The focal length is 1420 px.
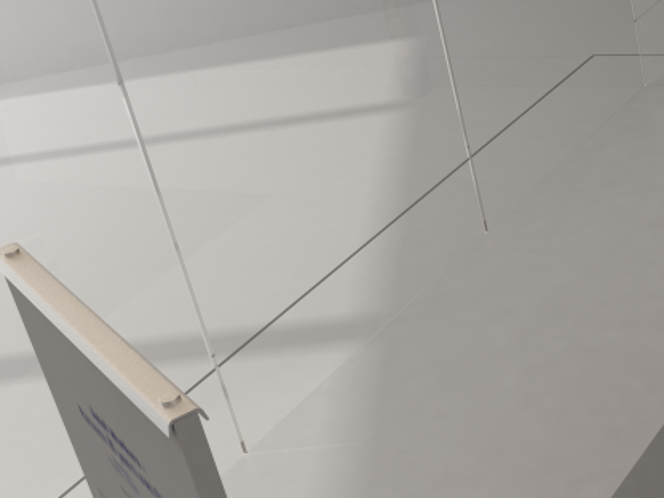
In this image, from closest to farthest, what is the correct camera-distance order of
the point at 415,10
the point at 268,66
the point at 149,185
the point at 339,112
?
the point at 149,185 → the point at 268,66 → the point at 339,112 → the point at 415,10

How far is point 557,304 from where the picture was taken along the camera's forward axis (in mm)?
5919

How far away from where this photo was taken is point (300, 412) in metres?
5.65

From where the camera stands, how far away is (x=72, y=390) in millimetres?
1941

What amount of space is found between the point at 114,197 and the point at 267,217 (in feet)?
2.56

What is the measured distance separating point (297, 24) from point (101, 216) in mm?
1227

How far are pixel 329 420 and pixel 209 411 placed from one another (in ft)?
1.65

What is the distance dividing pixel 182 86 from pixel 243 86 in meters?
0.31

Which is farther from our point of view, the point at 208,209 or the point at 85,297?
the point at 208,209

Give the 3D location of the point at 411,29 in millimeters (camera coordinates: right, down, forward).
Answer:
(344, -948, 6160)

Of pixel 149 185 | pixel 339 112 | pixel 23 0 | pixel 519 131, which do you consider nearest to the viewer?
pixel 23 0

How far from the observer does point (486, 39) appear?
664cm

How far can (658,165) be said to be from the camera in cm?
696

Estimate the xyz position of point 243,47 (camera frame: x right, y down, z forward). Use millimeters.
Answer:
(-318, -742, 5326)

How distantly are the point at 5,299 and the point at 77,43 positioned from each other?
852 millimetres

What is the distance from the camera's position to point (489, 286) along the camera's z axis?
6.23 metres

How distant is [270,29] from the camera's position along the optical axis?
17.9ft

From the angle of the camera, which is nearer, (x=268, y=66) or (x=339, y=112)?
(x=268, y=66)

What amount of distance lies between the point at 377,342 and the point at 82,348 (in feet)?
14.3

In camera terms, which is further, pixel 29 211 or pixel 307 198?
pixel 307 198

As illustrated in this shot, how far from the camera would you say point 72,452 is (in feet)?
15.7

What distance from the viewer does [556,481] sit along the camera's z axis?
4.78m

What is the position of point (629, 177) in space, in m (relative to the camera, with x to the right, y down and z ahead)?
(1.47, -0.35, 6.91)
